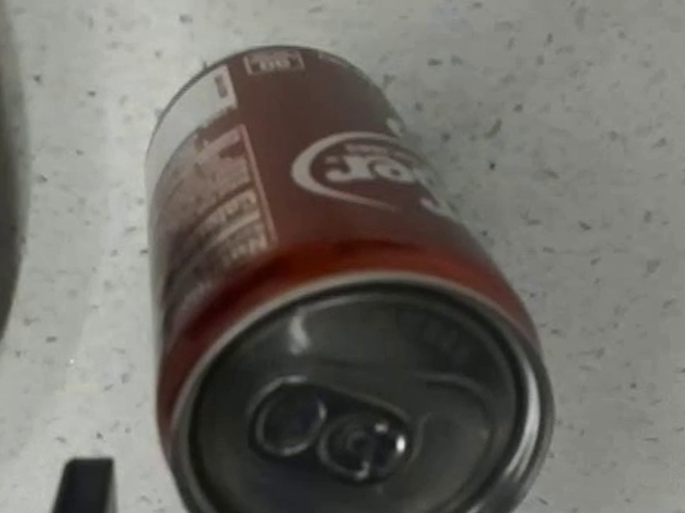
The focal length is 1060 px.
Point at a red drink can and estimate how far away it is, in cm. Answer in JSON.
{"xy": [302, 204], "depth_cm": 15.2}
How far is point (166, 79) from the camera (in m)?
0.23
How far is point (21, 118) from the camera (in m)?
0.23
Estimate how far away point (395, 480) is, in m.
0.15
